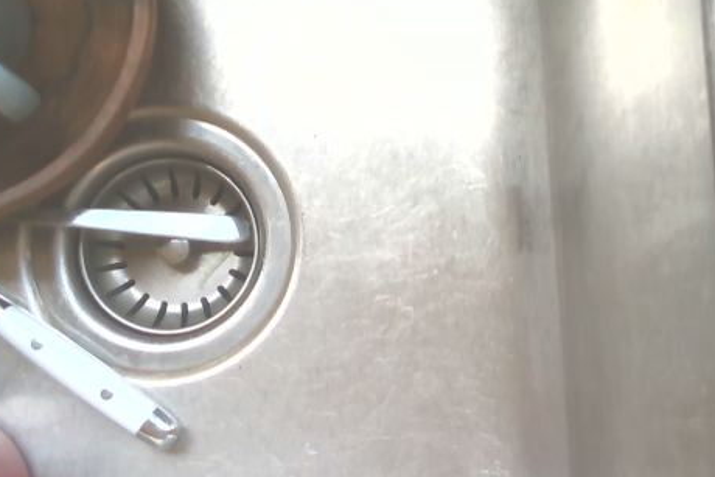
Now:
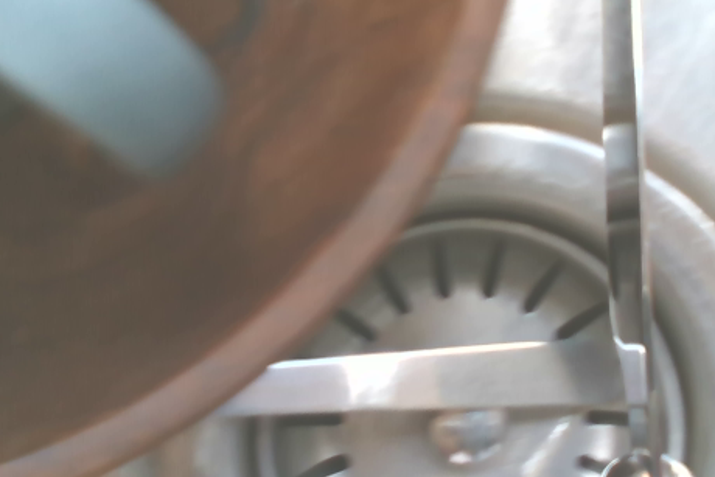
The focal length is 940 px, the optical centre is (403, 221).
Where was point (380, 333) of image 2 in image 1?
[140, 194]
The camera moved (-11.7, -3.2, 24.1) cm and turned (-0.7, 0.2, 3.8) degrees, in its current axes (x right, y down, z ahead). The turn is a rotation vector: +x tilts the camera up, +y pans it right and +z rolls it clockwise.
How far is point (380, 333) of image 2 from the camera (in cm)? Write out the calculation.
Match in image 1: (140, 194)
Lens distortion: small
Corrected for the turn = (140, 194) rotated by (0.7, -0.2, -3.8) degrees = (135, 200)
Shift in x = 135 − 380 = -245 px
Pixels from centre = 135 − 403 = -268 px
Depth = (focal length × move right − pixels from centre × move ahead) ÷ shift = (940 × (-11.7) − (-268) × 24.1) ÷ (-245) = (-10998 − (-6458.8)) ÷ (-245) = -4539.2 ÷ (-245) = 18.5 cm
